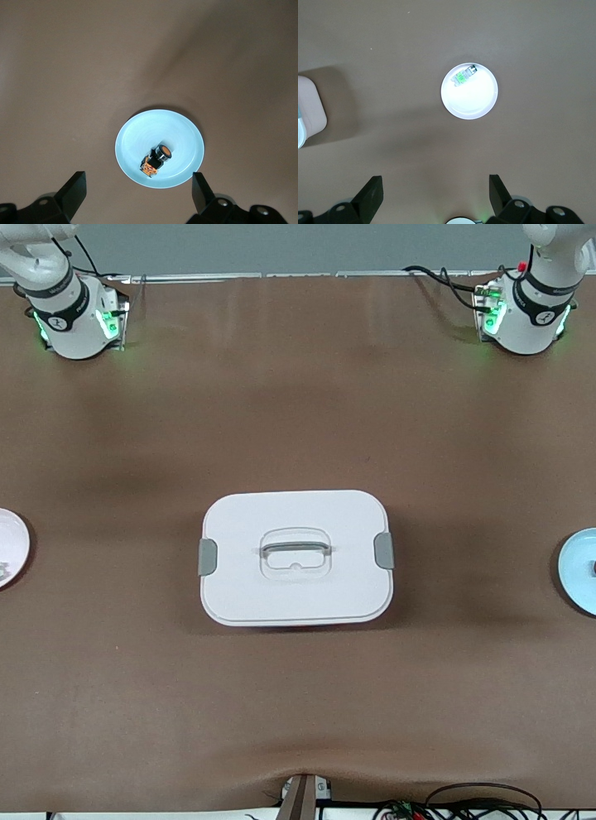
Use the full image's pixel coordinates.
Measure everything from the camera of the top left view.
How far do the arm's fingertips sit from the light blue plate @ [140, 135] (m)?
The light blue plate @ [140, 135] is 0.218 m away.
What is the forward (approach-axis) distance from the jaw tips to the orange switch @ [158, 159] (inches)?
The orange switch @ [158, 159] is 7.9 in ahead.
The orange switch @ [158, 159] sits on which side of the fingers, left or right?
I'm going with right.
